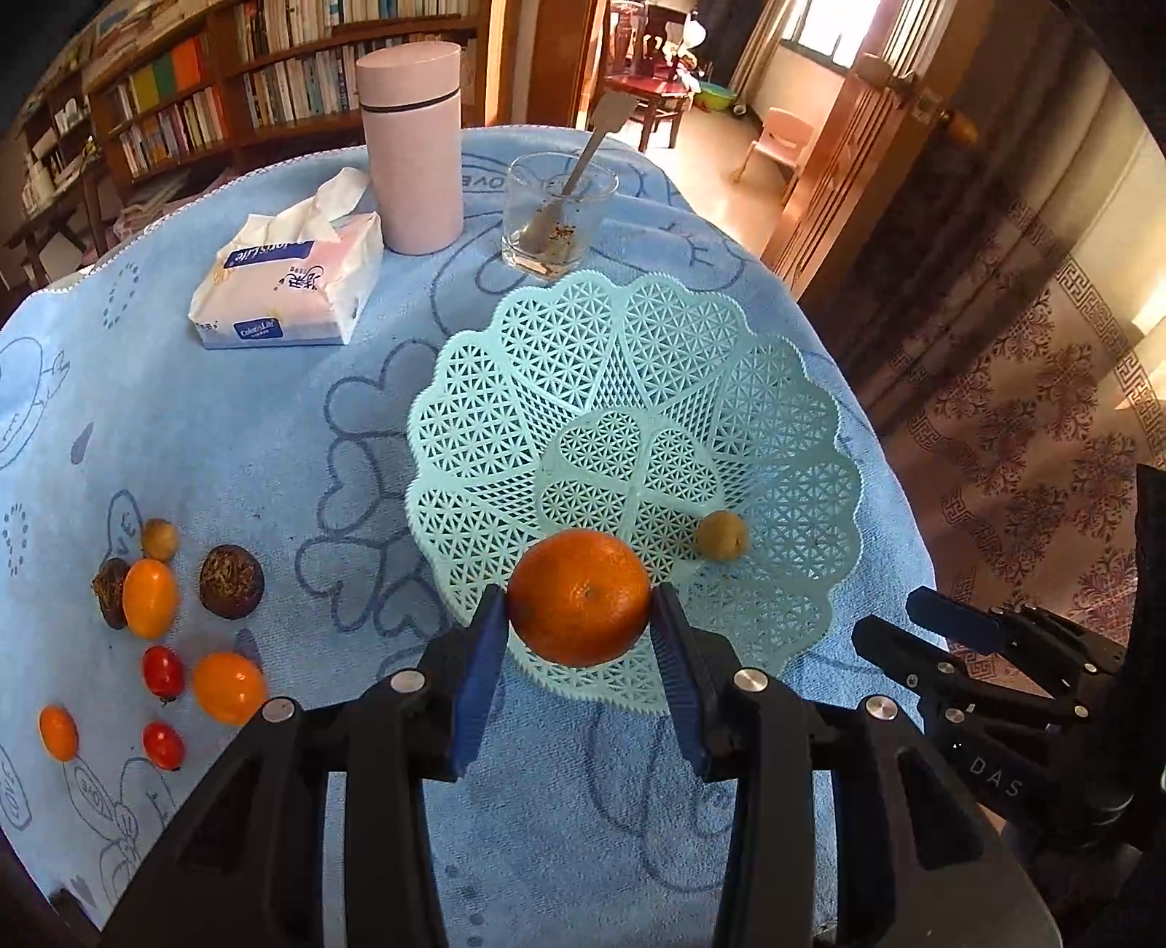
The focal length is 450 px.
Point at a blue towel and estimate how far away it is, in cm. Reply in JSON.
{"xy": [581, 830], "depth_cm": 16.5}
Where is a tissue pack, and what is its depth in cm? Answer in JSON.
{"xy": [293, 278], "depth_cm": 20.8}
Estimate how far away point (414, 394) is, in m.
0.239
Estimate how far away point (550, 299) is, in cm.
22.2
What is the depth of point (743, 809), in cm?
4.9
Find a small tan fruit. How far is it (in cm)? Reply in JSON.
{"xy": [722, 534], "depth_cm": 21.2}
